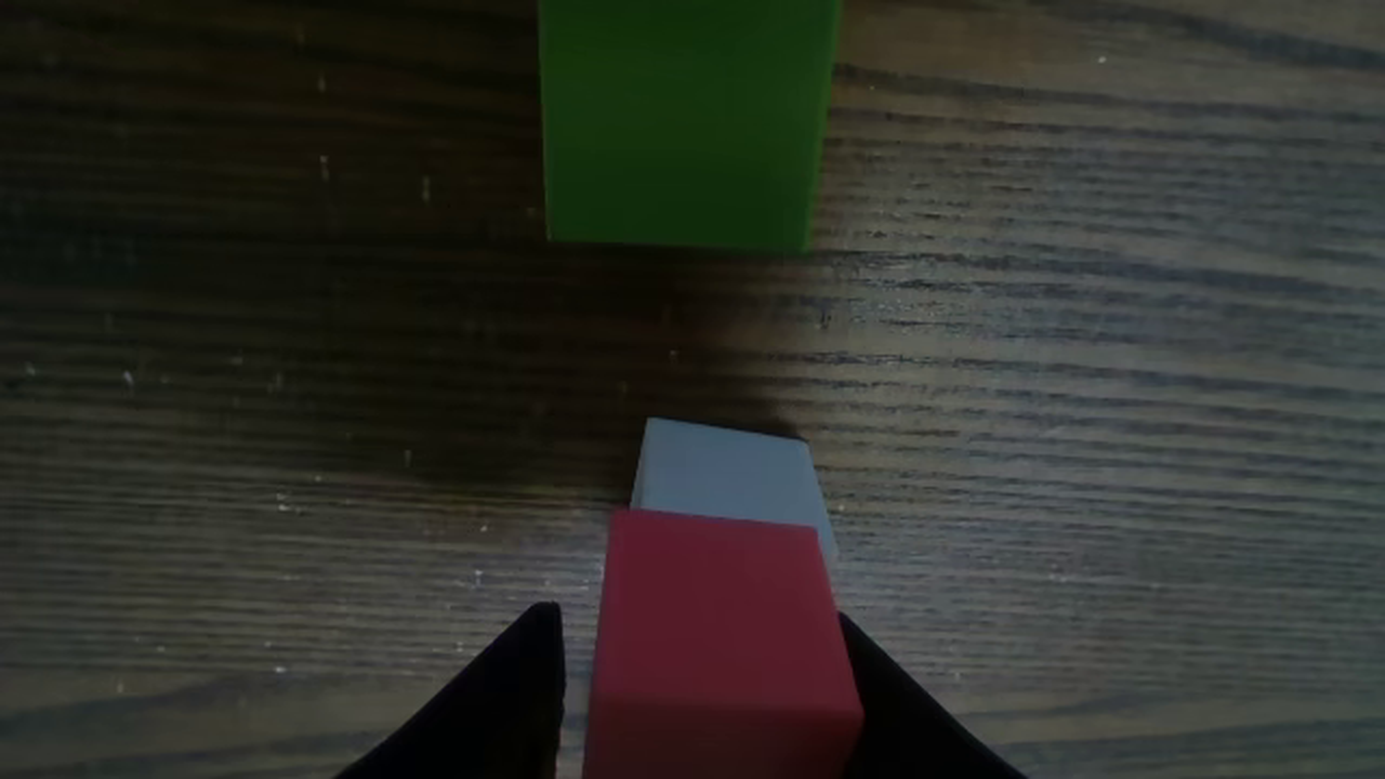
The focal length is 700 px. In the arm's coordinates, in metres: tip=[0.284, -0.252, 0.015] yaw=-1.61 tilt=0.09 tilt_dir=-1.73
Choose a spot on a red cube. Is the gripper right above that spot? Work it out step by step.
Red cube: at (715, 658)
Going straight down, the gripper lands at: (674, 529)
Gap right in the picture ≈ 0.003 m
Gap up in the picture ≈ 0.021 m, ignoring height (the point only appears below the landing spot because of the viewpoint)
Picture right, in the arm's axes = (cos(yaw), sin(yaw)) = (cos(-1.61), sin(-1.61)) = (-0.039, -0.999)
Picture up, in the arm's axes = (-sin(yaw), cos(yaw)) = (0.999, -0.039)
Move = gap right × picture right + gap up × picture up = 0.003 × (-0.039, -0.999) + 0.021 × (0.999, -0.039) = (0.021, -0.004) m
Goal = tip + move = (0.284, -0.252) + (0.021, -0.004) = (0.305, -0.256) m
Distance to move = √(0.021² + (-0.004)²) = 0.021 m
Lined up (within 0.02 m)? 0.021 ≥ 0.02, so no
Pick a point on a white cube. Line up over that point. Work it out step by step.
White cube: at (734, 477)
Going straight down, the gripper lands at: (674, 529)
Gap right in the picture ≈ 0.009 m
Gap up in the picture ≈ 0.018 m
Picture right, in the arm's axes = (cos(yaw), sin(yaw)) = (cos(-1.61), sin(-1.61)) = (-0.039, -0.999)
Picture up, in the arm's axes = (-sin(yaw), cos(yaw)) = (0.999, -0.039)
Move = gap right × picture right + gap up × picture up = 0.009 × (-0.039, -0.999) + 0.018 × (0.999, -0.039) = (0.018, -0.010) m
Goal = tip + move = (0.284, -0.252) + (0.018, -0.010) = (0.302, -0.262) m
Distance to move = √(0.018² + (-0.010)²) = 0.021 m
Already lined up (within 0.02 m)? 0.021 ≥ 0.02, so no
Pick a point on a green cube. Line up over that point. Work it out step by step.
Green cube: at (687, 117)
Going straight down, the gripper lands at: (674, 529)
Gap right in the picture ≈ 0.002 m
Gap up in the picture ≈ 0.069 m
Picture right, in the arm's axes = (cos(yaw), sin(yaw)) = (cos(-1.61), sin(-1.61)) = (-0.039, -0.999)
Picture up, in the arm's axes = (-sin(yaw), cos(yaw)) = (0.999, -0.039)
Move = gap right × picture right + gap up × picture up = 0.002 × (-0.039, -0.999) + 0.069 × (0.999, -0.039) = (0.069, -0.005) m
Goal = tip + move = (0.284, -0.252) + (0.069, -0.005) = (0.353, -0.257) m
Distance to move = √(0.069² + (-0.005)²) = 0.069 m
Already lined up (within 0.02 m)? 0.069 ≥ 0.02, so no
